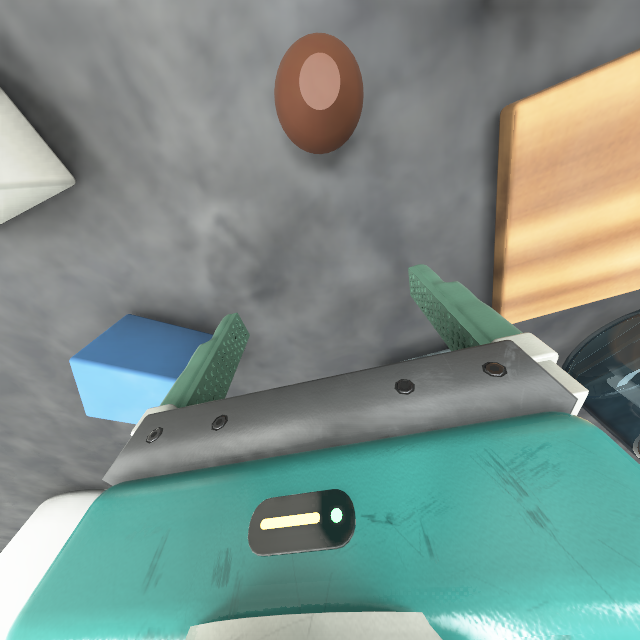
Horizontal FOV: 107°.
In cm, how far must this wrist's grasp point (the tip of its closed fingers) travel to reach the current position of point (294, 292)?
3.5

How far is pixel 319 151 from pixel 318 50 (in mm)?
33

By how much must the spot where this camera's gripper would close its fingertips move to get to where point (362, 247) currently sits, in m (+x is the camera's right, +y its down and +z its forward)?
(0.028, -0.039, 0.008)

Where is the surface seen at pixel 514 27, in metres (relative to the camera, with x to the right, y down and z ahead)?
(0.089, -0.134, 0.107)

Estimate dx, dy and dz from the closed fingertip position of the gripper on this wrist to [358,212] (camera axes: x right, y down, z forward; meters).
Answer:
(0.023, -0.058, -0.004)

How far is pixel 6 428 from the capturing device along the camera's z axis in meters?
0.27

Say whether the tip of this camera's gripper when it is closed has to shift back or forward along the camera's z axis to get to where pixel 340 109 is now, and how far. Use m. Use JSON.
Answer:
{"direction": "back", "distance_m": 0.066}

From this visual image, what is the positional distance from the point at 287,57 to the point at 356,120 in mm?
33

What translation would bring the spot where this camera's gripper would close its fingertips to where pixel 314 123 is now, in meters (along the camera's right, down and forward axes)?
(-0.004, -0.065, -0.063)

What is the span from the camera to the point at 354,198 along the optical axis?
14.4 centimetres

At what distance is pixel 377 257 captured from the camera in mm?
164

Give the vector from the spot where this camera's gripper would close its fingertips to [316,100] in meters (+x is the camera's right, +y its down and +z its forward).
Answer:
(-0.003, -0.067, -0.070)

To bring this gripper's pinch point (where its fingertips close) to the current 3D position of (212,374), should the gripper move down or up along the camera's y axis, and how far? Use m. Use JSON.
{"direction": "down", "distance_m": 0.037}

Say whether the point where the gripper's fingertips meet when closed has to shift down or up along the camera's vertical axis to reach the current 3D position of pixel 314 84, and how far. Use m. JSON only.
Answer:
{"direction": "up", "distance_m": 0.070}

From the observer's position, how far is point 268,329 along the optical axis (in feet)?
0.65

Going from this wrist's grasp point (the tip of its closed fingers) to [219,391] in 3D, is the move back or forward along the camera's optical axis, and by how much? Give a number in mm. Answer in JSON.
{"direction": "back", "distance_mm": 36}

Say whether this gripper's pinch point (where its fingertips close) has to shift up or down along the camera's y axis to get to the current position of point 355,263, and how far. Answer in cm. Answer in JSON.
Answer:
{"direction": "up", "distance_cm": 3.0}

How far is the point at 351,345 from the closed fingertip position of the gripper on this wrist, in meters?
0.07

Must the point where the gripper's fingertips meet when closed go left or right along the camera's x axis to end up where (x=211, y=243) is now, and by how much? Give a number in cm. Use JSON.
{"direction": "left", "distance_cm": 7.5}

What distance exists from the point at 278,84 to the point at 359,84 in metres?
0.03
